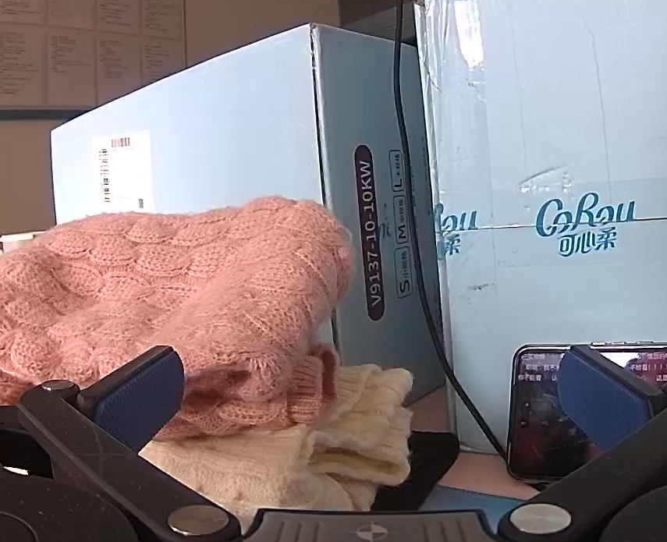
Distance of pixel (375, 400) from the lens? Close to 26.5 cm.
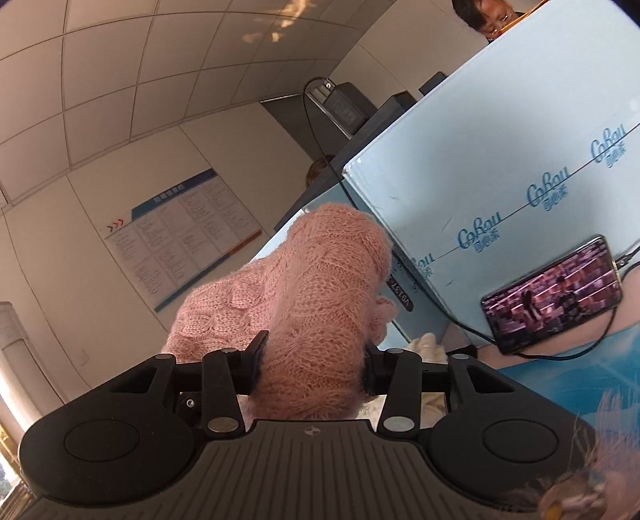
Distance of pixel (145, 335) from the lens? Close to 175.2 cm.
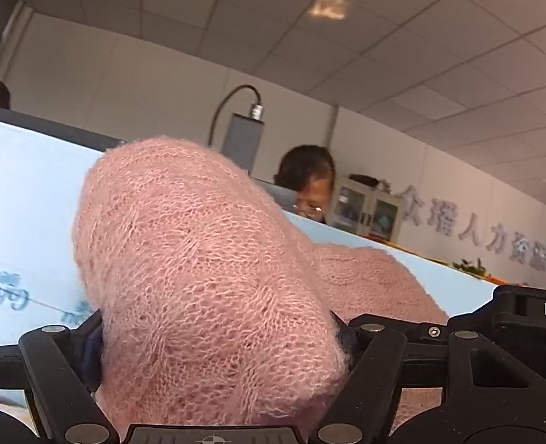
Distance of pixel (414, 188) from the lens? Close to 464.0 cm.
